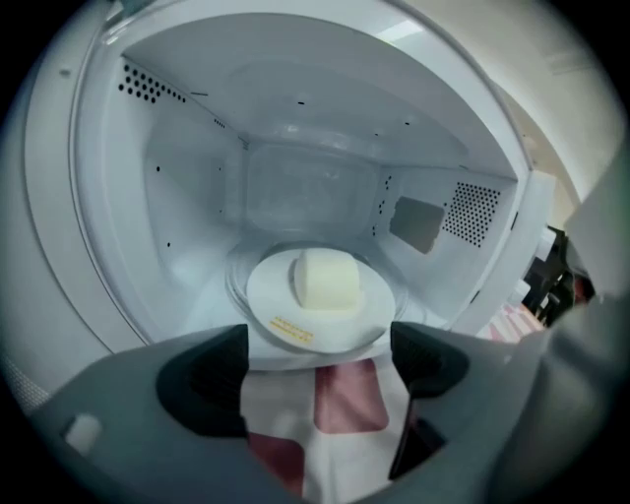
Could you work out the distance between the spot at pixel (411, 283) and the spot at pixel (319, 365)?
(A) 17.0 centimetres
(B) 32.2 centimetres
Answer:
(A)
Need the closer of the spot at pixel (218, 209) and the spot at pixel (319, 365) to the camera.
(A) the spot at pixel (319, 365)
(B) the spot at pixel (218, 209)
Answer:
(A)
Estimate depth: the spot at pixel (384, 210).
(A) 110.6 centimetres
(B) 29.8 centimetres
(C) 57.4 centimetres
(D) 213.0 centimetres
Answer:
(B)
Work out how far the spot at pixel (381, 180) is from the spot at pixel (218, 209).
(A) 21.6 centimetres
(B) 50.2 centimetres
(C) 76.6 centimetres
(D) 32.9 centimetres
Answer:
(D)
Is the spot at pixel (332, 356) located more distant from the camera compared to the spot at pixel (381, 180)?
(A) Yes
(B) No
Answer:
(B)
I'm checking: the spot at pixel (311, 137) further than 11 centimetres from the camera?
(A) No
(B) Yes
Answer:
(B)
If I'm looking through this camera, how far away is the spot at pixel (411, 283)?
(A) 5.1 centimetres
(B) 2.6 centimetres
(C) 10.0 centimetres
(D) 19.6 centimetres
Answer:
(D)
